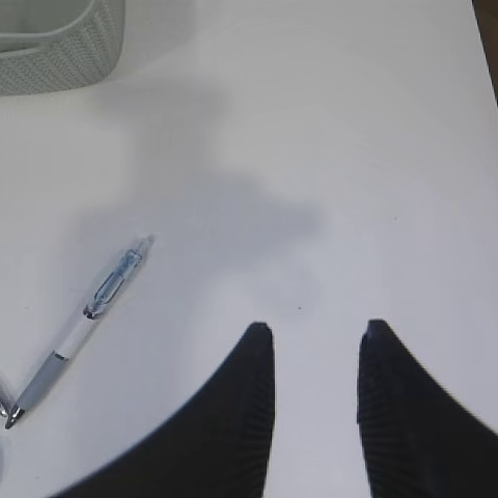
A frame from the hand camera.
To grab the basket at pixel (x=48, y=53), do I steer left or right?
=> left
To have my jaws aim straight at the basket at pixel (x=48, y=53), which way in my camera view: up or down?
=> up
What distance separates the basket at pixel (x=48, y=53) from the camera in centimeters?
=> 32.3
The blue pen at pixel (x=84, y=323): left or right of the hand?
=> left
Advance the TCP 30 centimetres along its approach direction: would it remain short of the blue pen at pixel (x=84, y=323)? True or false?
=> False.
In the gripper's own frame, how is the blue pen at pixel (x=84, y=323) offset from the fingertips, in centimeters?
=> left 15.4, down 13.0, forward 19.7
